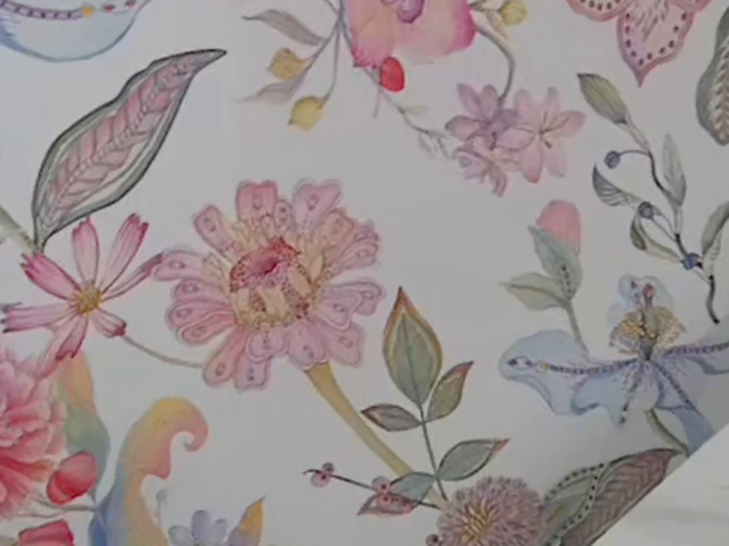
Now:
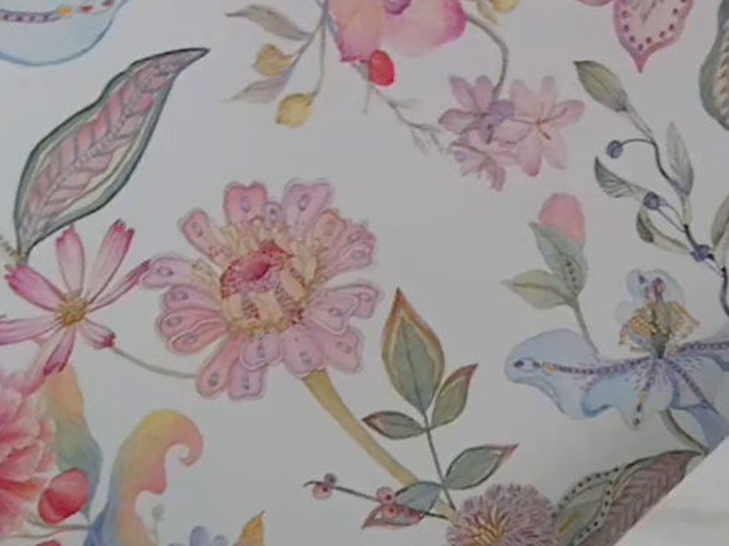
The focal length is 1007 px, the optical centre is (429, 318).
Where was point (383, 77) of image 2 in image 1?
[393, 83]
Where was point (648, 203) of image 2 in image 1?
[642, 212]
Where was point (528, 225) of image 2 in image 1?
[527, 230]
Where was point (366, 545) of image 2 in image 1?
[360, 531]
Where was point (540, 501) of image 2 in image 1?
[528, 494]
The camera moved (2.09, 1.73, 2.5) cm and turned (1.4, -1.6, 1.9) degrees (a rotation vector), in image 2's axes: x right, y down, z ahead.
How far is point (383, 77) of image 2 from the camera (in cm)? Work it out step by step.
Same point in image 1: (393, 83)
Lens distortion: small, but non-square pixels can throw off triangulation
Depth by eye ≈ 67.4 cm
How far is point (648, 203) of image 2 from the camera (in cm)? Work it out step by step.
Same point in image 1: (642, 212)
Lens distortion: small, but non-square pixels can throw off triangulation
Depth by eye ≈ 74.9 cm
